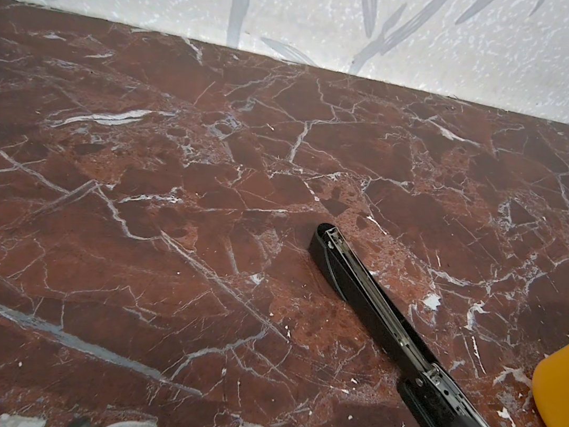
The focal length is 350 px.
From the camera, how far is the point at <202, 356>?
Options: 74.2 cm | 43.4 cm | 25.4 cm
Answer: 25.4 cm
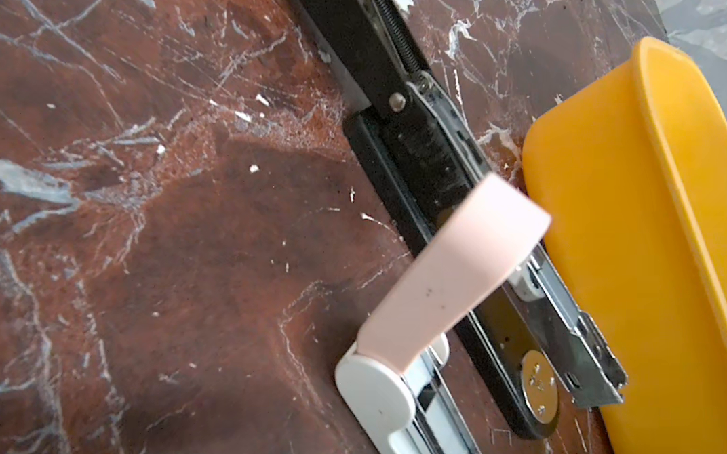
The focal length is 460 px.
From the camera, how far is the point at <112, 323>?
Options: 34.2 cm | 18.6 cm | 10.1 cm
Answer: 10.1 cm
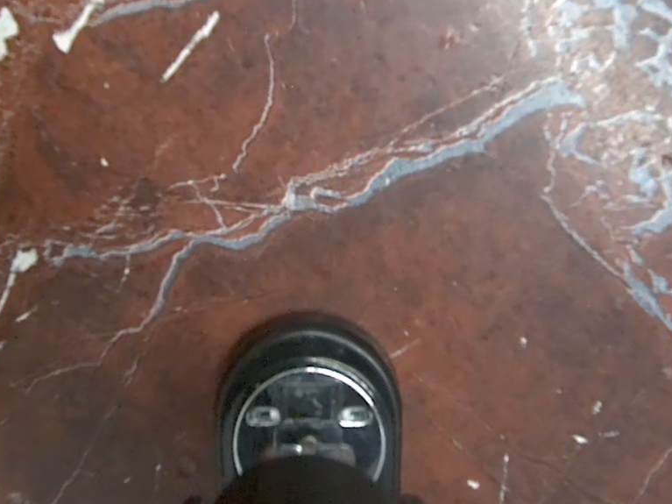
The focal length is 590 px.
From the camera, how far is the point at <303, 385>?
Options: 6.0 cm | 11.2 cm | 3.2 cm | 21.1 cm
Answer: 11.2 cm
